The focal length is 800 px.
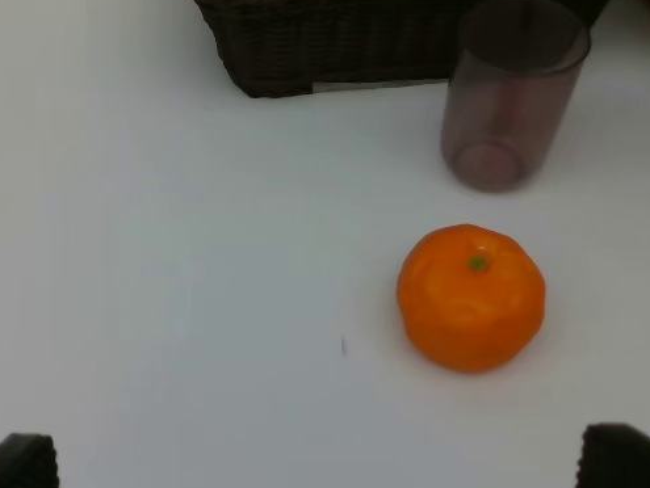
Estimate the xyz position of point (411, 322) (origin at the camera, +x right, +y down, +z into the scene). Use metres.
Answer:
(0.045, 0.040, 0.413)

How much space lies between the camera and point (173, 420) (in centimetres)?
40.8

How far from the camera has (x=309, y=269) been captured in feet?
1.53

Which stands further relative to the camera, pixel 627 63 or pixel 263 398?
pixel 627 63

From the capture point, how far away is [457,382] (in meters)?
0.42

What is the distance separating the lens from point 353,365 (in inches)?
16.92

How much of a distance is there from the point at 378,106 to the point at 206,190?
0.14m

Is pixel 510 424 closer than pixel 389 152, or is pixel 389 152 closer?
pixel 510 424

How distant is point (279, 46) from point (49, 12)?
20.4 centimetres

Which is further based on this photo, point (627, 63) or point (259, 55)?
point (627, 63)

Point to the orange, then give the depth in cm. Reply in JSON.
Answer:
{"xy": [472, 297], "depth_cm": 39.6}

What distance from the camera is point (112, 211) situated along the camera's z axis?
488 millimetres

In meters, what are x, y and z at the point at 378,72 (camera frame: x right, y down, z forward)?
(0.037, -0.117, 0.550)

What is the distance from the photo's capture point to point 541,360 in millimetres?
435

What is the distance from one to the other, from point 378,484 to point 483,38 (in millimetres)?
246

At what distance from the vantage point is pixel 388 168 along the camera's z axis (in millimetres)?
514

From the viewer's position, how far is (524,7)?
46.3cm

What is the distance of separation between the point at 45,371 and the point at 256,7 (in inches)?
9.56
